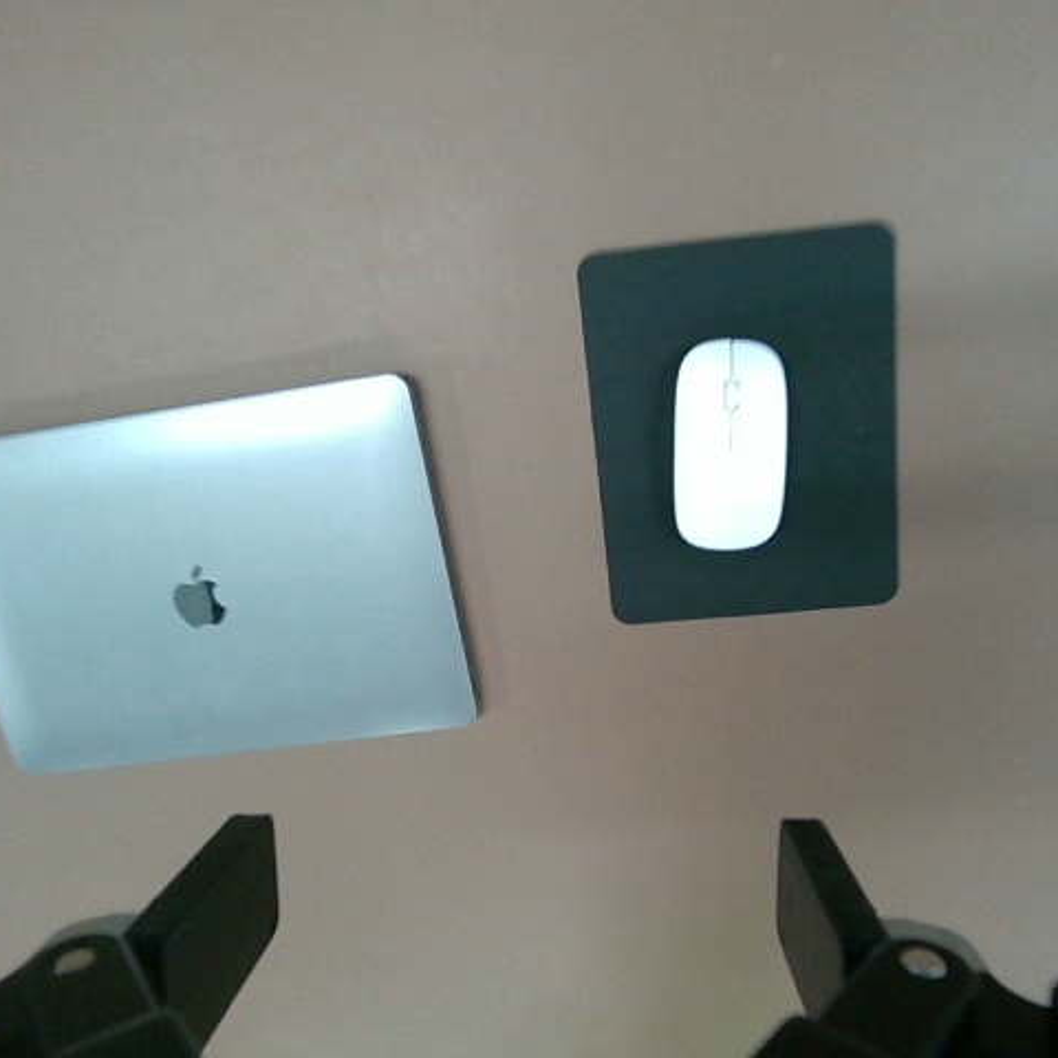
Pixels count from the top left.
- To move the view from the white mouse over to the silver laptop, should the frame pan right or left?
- Left
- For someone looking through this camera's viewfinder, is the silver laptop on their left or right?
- Left
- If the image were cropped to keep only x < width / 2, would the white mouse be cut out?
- Yes
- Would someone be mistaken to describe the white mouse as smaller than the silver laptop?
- No
